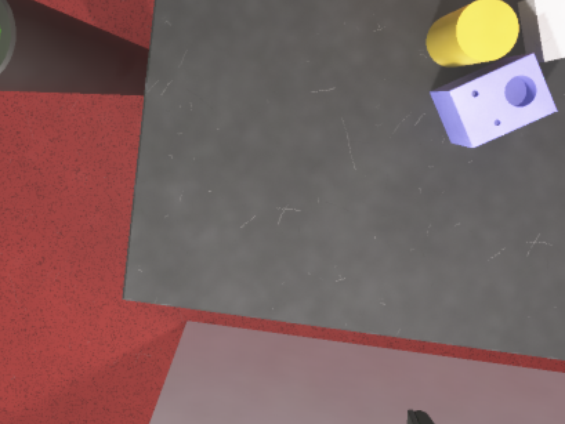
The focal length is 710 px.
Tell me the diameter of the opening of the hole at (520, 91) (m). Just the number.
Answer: 0.02
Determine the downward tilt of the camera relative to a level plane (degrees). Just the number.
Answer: 81
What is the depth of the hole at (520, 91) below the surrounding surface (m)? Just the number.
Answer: 0.02
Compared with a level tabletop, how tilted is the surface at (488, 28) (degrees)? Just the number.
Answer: 0
